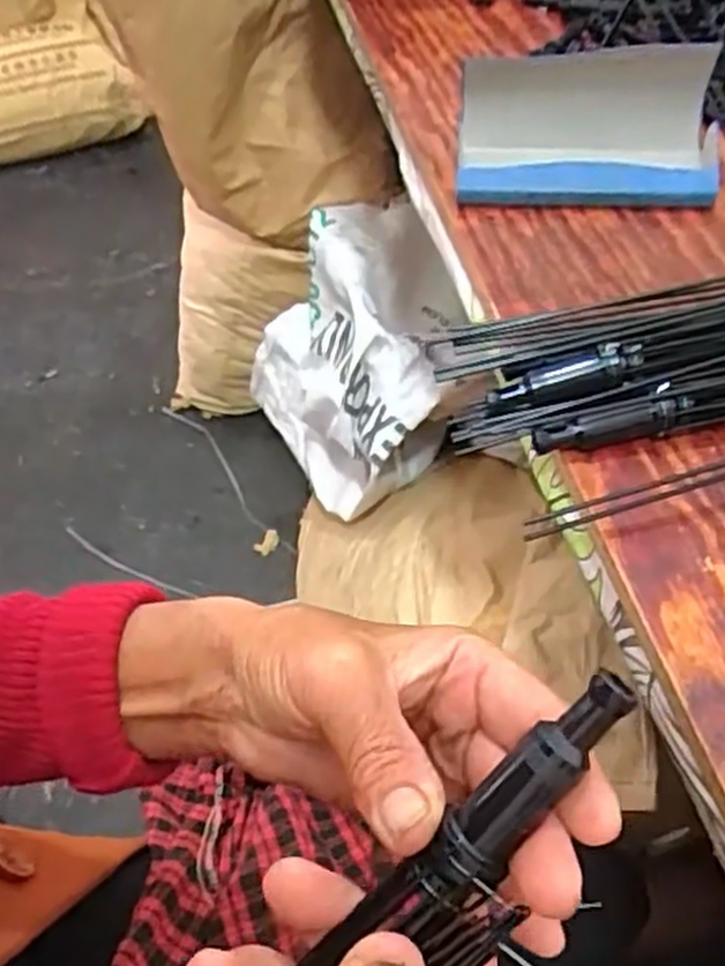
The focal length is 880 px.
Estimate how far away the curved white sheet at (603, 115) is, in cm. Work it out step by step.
Edges: (459, 130), (716, 130)
Real size ≈ 16.0 cm
Size in the image = 716 − 459 = 257 px
Depth = focal length × real size / size in the image = 880 × 16.0 / 257 = 54.8 cm
